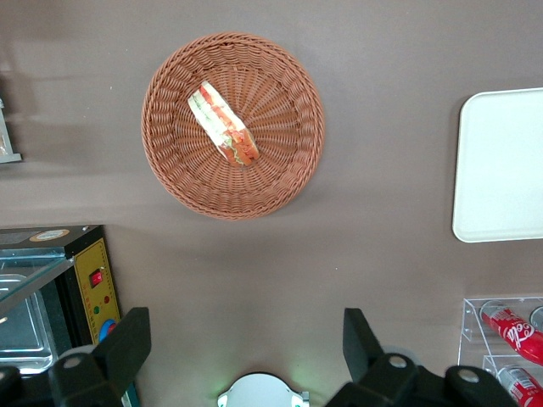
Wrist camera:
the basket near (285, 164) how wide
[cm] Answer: 29.2 centimeters.
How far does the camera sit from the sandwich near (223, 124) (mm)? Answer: 465 millimeters.
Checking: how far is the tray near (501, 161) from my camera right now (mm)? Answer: 573 millimeters.
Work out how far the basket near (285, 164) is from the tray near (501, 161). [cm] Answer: 37.8 centimeters.
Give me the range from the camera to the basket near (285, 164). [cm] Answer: 57.6 centimeters.
